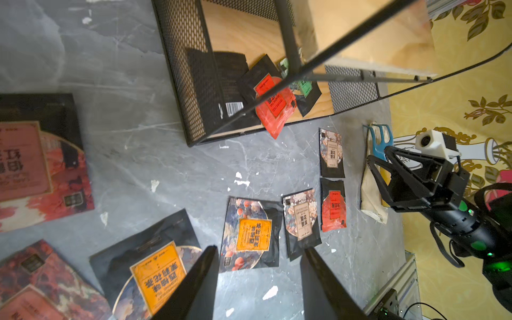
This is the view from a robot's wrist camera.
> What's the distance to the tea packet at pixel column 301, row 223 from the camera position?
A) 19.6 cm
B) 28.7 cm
B
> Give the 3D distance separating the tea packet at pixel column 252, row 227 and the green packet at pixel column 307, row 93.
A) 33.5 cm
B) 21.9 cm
B
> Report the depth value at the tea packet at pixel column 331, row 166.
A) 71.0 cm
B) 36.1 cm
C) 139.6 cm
B
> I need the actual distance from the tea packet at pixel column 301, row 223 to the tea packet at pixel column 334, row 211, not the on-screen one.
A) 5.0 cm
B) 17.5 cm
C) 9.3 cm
C
